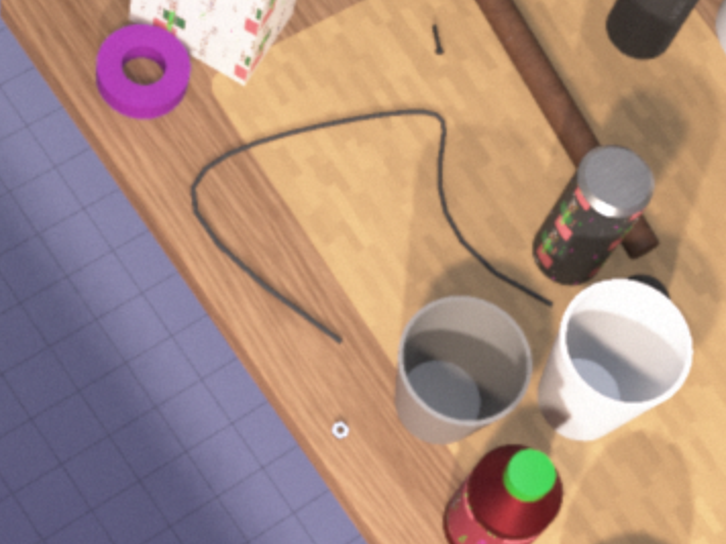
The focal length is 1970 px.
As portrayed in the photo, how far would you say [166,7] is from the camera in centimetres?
139.9

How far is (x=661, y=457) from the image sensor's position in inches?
54.45

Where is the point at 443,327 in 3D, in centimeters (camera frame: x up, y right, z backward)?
(-3.7, 5.5, -133.6)

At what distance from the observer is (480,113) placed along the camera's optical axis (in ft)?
4.797

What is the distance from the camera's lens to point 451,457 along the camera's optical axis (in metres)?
1.358

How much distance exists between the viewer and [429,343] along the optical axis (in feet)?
4.432

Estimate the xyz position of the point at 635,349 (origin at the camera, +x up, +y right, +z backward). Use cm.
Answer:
(-5.3, 18.8, -135.6)

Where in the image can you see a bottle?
(502,506)

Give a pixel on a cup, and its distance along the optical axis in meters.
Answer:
(459, 369), 1.378 meters

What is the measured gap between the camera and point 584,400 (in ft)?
4.217

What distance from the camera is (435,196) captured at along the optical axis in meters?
1.430

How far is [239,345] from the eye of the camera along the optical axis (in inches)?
53.91
